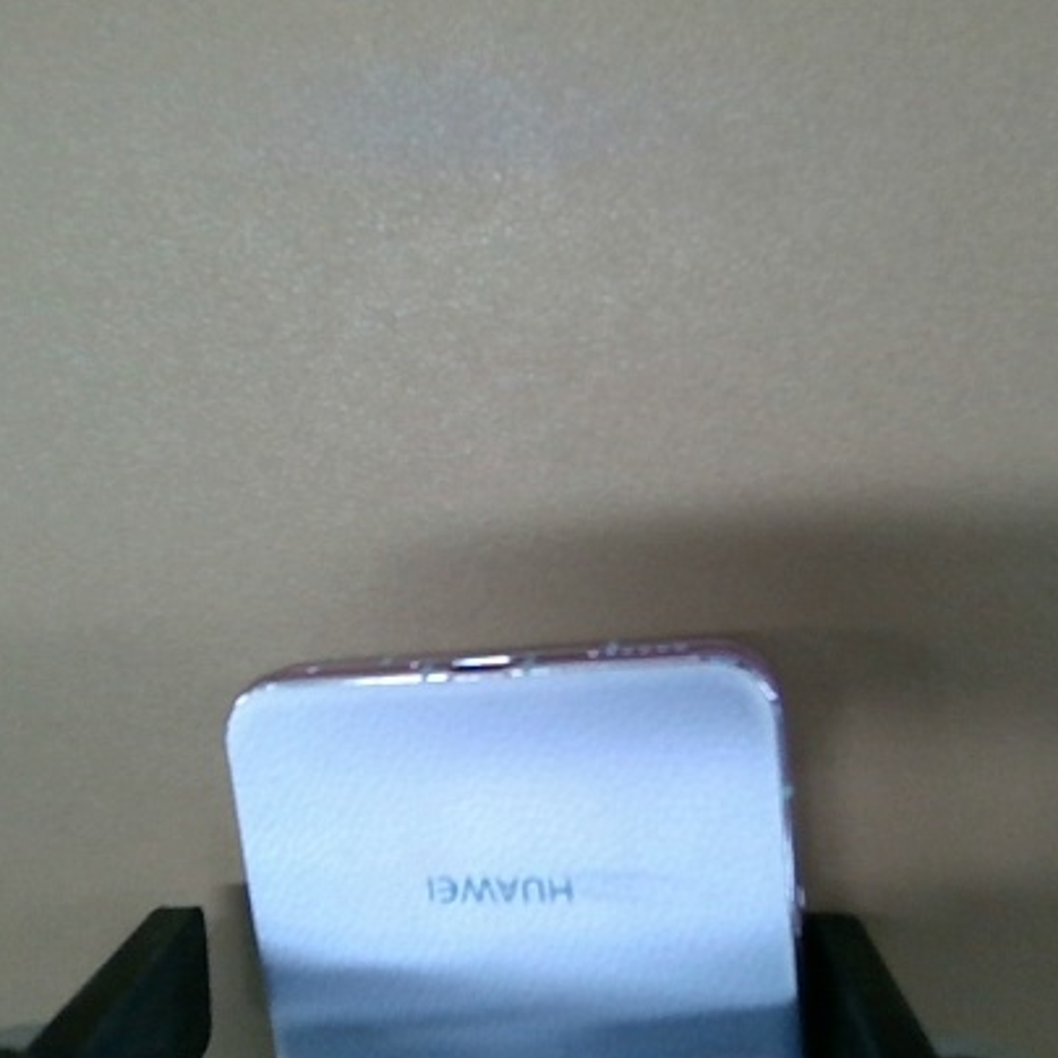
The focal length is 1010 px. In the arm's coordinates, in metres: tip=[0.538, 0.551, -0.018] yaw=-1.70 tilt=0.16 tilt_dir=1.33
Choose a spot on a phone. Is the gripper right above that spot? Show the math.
Phone: pixel (518, 865)
Spot straight below the gripper: (514, 938)
Error right in the picture: about 0.008 m
Error up in the picture: about 0.026 m
Picture right, in the arm's axes = (cos(yaw), sin(yaw)) = (cos(-1.70), sin(-1.70)) = (-0.129, -0.992)
Picture up, in the arm's axes = (-sin(yaw), cos(yaw)) = (0.992, -0.129)
Move = error right * picture right + error up * picture up = 0.008 * (-0.129, -0.992) + 0.026 * (0.992, -0.129) = (0.025, -0.011) m
Target = tip + move = (0.538, 0.551) + (0.025, -0.011) = (0.563, 0.540) m
Distance to move = sqrt(0.025^2 + (-0.011)^2) = 0.027 m
Lined up (within 0.02 m)? 0.027 >= 0.02, so no
